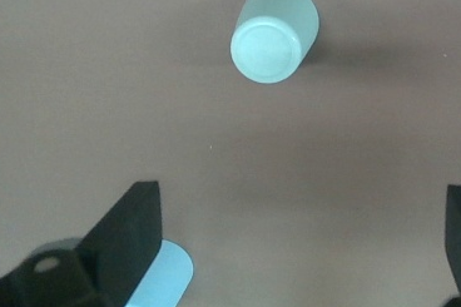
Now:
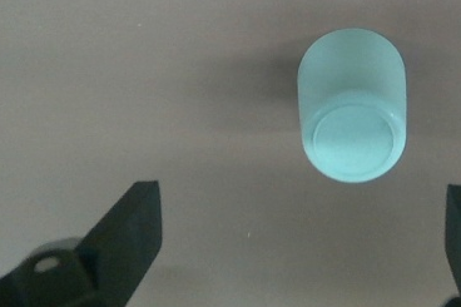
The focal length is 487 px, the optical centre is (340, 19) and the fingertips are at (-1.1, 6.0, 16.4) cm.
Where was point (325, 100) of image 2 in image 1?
[245, 25]
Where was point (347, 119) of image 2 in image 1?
[260, 36]
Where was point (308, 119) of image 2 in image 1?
[236, 39]
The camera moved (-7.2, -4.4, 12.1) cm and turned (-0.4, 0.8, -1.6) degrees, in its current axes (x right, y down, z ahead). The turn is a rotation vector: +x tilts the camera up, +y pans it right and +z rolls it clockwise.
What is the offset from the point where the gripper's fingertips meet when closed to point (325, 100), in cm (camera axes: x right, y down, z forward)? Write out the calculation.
In image 1: (245, 25)
Lens distortion: small
Corrected for the turn = (245, 25) rotated by (0.4, -0.8, 1.6) degrees = (238, 19)
Shift in x = 238 - 325 = -87 px
Pixels from centre = 238 - 340 = -102 px
Depth = (focal length * move right - pixels from centre * move ahead) / shift = (487 * (-7.2) - (-102) * 12.1) / (-87) = (-3506.4 - (-1234.2)) / (-87) = -2272.2 / (-87) = 26.1 cm
Right of the camera = (x - centre x) * depth / focal length = (325 - 340) * 26.1 / 487 = -0.8 cm
Down from the camera = (y - centre y) * depth / focal length = (100 - 19) * 26.1 / 487 = 4.3 cm
From the fingertips = (right, down, depth) - fingertips = (-0.8, 4.3, 26.1) - (-1.1, 6.0, 16.4) = (0.3, -1.7, 9.7) cm
If I closed now, would that point be between the fingertips? no
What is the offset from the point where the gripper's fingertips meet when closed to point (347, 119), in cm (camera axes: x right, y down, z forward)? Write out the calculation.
In image 1: (260, 36)
Lens distortion: small
Corrected for the turn = (260, 36) rotated by (0.4, -0.8, 1.6) degrees = (253, 30)
Shift in x = 253 - 347 = -94 px
Pixels from centre = 253 - 340 = -87 px
Depth = (focal length * move right - pixels from centre * move ahead) / shift = (487 * (-7.2) - (-87) * 12.1) / (-94) = (-3506.4 - (-1052.7)) / (-94) = -2453.7 / (-94) = 26.1 cm
Right of the camera = (x - centre x) * depth / focal length = (347 - 340) * 26.1 / 487 = 0.4 cm
Down from the camera = (y - centre y) * depth / focal length = (119 - 19) * 26.1 / 487 = 5.4 cm
From the fingertips = (right, down, depth) - fingertips = (0.4, 5.4, 26.1) - (-1.1, 6.0, 16.4) = (1.5, -0.6, 9.7) cm
If I closed now, would that point be between the fingertips? no
